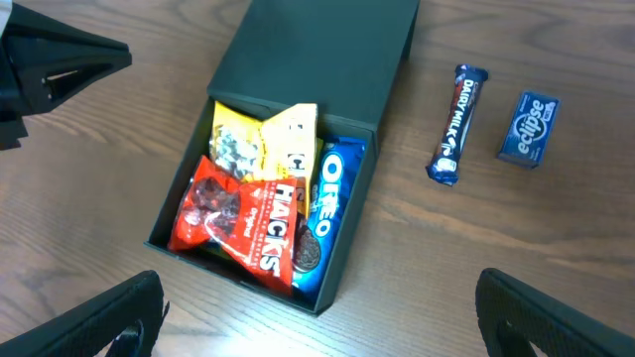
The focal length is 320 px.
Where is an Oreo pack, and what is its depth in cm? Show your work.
Pixel: (342, 152)
Edge pixels: (298, 296), (347, 137)
Apparent span = √((347 − 298)² + (296 − 137)²) = 166 px
Real span ≈ 17.0 cm
Distance = focal length × real span / apparent span = 320 × 17.0 / 166 = 32.8 cm
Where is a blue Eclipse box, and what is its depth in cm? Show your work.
Pixel: (523, 148)
Edge pixels: (517, 163), (541, 94)
Apparent span = √((541 − 517)² + (163 − 94)²) = 73 px
Real span ≈ 8.1 cm
Distance = focal length × real span / apparent span = 320 × 8.1 / 73 = 35.5 cm
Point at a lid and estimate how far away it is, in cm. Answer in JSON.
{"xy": [316, 51], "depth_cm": 35.3}
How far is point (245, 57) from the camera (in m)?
0.371
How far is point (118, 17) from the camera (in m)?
0.554
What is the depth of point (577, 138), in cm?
34.5
